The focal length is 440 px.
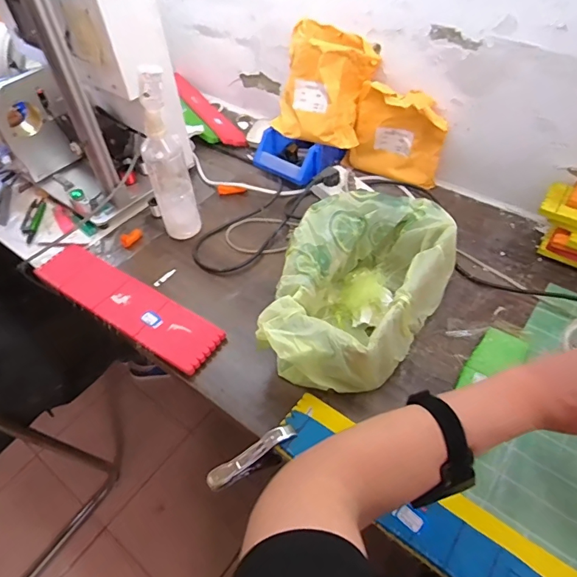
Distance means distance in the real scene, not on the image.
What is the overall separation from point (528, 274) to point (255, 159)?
0.53 meters

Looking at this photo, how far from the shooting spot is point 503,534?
46.4cm

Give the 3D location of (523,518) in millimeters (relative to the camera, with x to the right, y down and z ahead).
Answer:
(254, 250, 481)

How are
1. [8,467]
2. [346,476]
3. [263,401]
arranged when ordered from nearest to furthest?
[346,476], [263,401], [8,467]

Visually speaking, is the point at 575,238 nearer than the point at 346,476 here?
No

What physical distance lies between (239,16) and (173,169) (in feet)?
1.31

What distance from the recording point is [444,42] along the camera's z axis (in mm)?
676

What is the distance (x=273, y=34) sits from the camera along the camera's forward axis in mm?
865

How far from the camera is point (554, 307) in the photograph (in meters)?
0.65

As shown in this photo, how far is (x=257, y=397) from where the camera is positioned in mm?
583

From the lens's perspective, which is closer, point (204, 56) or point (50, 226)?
point (50, 226)

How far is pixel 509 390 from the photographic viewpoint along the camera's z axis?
41.0 cm

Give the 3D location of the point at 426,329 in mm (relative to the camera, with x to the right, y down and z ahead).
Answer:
(199, 59, 640)

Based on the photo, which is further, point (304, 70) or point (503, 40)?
point (304, 70)

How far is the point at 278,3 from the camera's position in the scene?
32.05 inches

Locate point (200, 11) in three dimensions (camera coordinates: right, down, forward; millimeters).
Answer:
(-185, -584, 936)

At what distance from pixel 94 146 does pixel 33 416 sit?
1.622 ft

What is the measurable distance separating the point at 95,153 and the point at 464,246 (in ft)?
2.07

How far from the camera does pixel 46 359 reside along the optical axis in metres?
0.80

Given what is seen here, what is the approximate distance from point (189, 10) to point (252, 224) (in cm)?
53.2

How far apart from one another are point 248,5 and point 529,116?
561 millimetres

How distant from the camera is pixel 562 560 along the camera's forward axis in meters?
0.46

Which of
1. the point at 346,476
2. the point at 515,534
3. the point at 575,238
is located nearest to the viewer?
the point at 346,476
